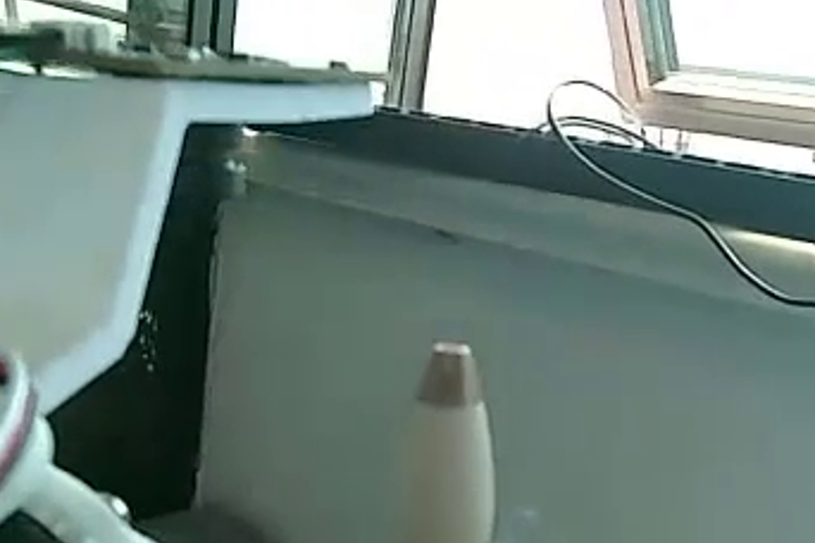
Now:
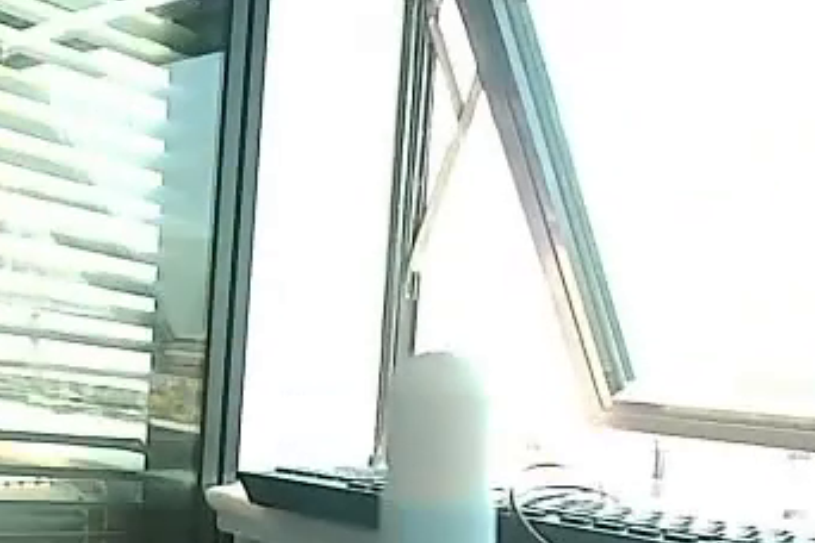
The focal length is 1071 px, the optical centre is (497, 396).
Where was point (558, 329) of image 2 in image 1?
[603, 11]
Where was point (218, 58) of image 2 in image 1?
out of view
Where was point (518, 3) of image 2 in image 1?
out of view
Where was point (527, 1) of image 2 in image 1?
out of view
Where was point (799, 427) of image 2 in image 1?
out of view
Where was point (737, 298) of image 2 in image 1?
out of view
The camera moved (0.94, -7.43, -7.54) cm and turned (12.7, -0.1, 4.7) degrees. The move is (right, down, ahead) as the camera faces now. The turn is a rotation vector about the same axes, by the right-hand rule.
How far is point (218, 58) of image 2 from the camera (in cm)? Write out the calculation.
In image 1: out of view, so can't triangulate
Depth by eye ≈ 86.6 cm
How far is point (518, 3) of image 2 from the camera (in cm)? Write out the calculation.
In image 1: out of view, so can't triangulate
Depth by eye ≈ 104.4 cm
